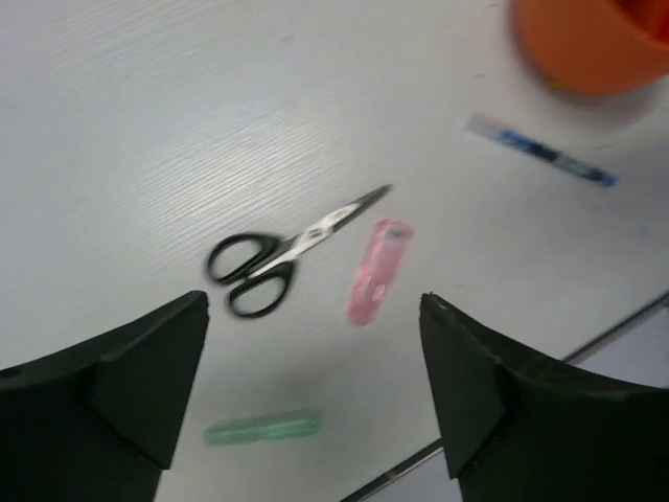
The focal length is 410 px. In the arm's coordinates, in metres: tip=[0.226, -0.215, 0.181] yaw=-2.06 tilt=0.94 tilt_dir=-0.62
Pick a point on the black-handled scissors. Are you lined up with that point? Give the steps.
Black-handled scissors: pixel (275, 261)
Going straight down, the gripper lands at: (284, 285)
Error right in the image ≈ -0.006 m
Error up in the image ≈ 0.018 m
Image right, in the arm's axes = (cos(yaw), sin(yaw)) = (cos(-2.06), sin(-2.06)) = (-0.470, -0.883)
Image up, in the arm's axes = (-sin(yaw), cos(yaw)) = (0.883, -0.470)
Move = error right × image right + error up × image up = -0.006 × (-0.470, -0.883) + 0.018 × (0.883, -0.470) = (0.019, -0.003) m
Goal = tip + move = (0.226, -0.215) + (0.019, -0.003) = (0.245, -0.218) m
Distance to move = √(0.019² + (-0.003)²) = 0.019 m
Lined up (within 0.02 m)? 0.019 < 0.02, so yes
